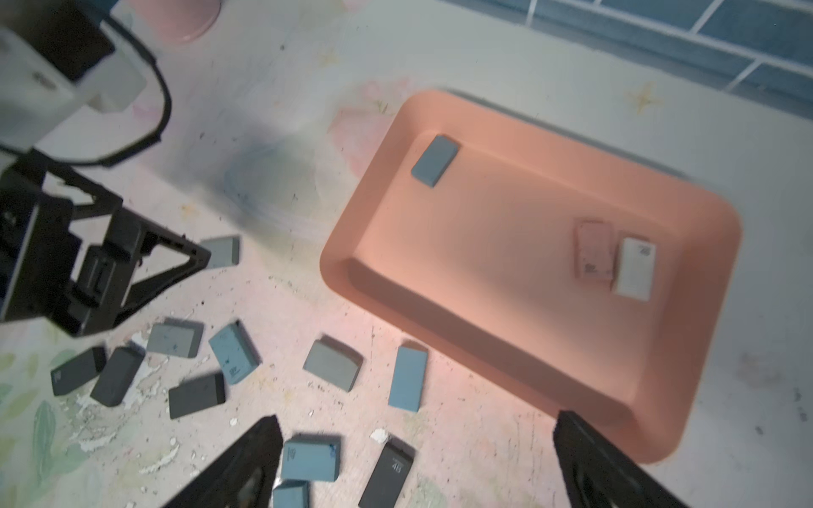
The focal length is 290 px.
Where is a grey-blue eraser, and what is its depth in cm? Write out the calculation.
Location: (433, 163)
Endpoints: (421, 181), (449, 139)
Apparent size = √((449 - 421)² + (181 - 139)²) = 50 px
True size ≈ 4.8 cm
Depth = focal length · true size / apparent size = 290 · 4.8 / 50 = 27.8 cm
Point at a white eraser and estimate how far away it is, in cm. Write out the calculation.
Location: (636, 252)
Endpoints: (630, 297), (640, 240)
Apparent size = √((640 - 630)² + (297 - 240)²) = 58 px
True size ≈ 4.6 cm
Depth = focal length · true size / apparent size = 290 · 4.6 / 58 = 23.0 cm
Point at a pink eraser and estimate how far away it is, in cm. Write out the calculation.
Location: (594, 233)
Endpoints: (595, 221), (595, 279)
Apparent size = 279 - 221 = 58 px
True size ≈ 4.8 cm
Depth = focal length · true size / apparent size = 290 · 4.8 / 58 = 24.0 cm
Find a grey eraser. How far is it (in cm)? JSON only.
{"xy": [224, 247], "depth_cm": 28.6}
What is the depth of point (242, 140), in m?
0.317
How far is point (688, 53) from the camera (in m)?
0.294
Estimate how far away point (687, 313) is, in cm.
22.1
